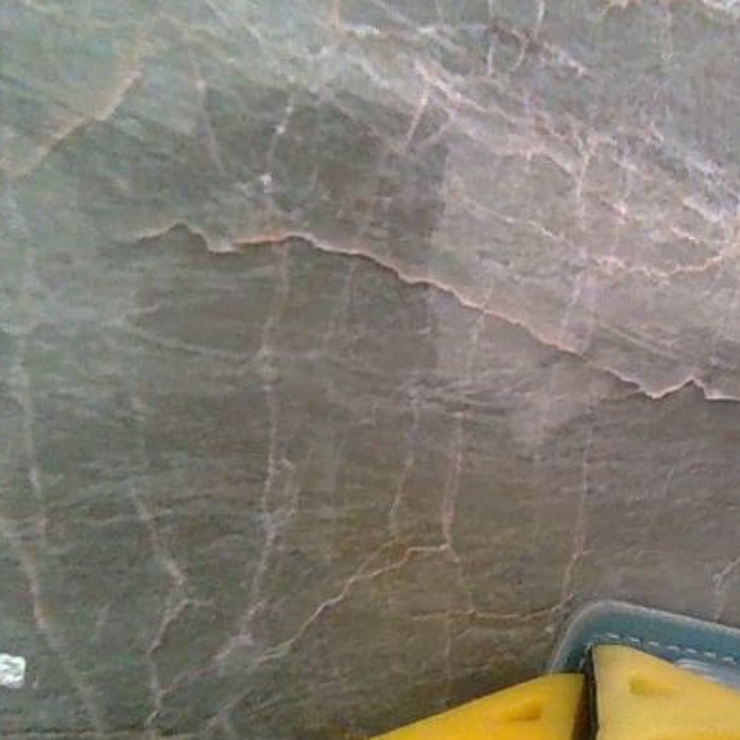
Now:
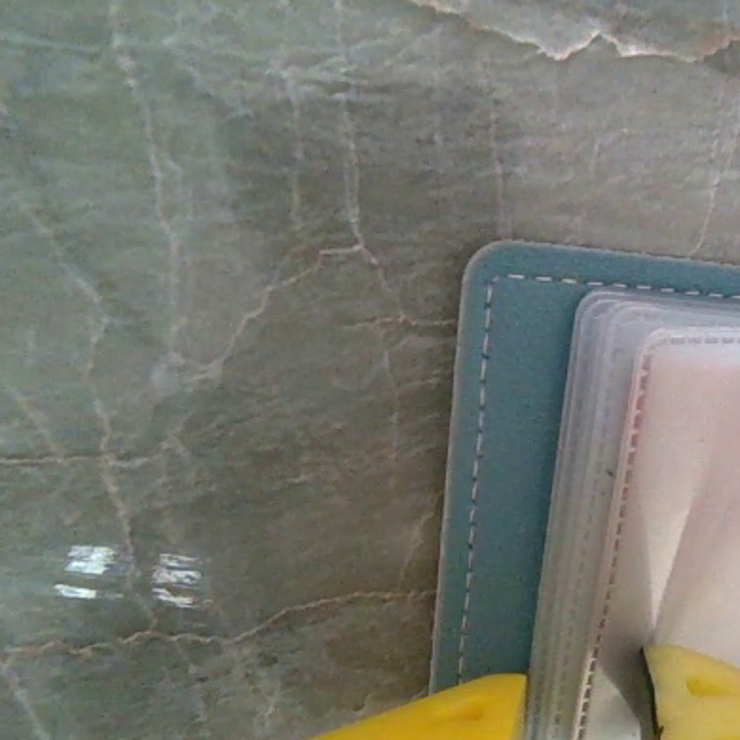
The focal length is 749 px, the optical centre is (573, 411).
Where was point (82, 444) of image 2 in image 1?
[127, 719]
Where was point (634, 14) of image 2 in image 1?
[724, 365]
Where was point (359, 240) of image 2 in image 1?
[447, 540]
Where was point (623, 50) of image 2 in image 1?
[708, 394]
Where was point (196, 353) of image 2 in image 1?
[266, 636]
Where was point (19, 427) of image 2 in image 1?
[66, 702]
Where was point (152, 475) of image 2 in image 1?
out of view
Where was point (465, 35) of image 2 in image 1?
[580, 371]
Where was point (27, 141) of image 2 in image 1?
[151, 433]
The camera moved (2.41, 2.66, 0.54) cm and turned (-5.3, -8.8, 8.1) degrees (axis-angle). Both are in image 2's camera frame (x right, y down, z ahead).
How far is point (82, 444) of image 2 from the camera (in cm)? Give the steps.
In image 1: (127, 719)
Lens distortion: small
Corrected for the turn = (127, 719) rotated by (5.3, 8.8, -8.1) degrees = (320, 668)
Disparity in x = 320 - 82 = 238 px
Pixels from centre = 320 - 573 = -253 px
Depth = (focal length * move right - pixels from centre * move ahead) / disparity = (749 * 2.41 - (-253) * 0.54) / 238 = (1805.09 - (-136.62)) / 238 = 1941.71 / 238 = 8.2 cm
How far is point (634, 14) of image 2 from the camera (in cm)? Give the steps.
In image 1: (724, 365)
Lens distortion: small
Corrected for the turn = (724, 365) rotated by (5.3, 8.8, -8.1) degrees = (837, 261)
Disparity in y = 261 - 14 = 247 px
Pixels from centre = 261 - 411 = -150 px
Depth = (focal length * move down - pixels from centre * move ahead) / disparity = (749 * 2.66 - (-150) * 0.54) / 247 = (1992.34 - (-81)) / 247 = 2073.34 / 247 = 8.4 cm
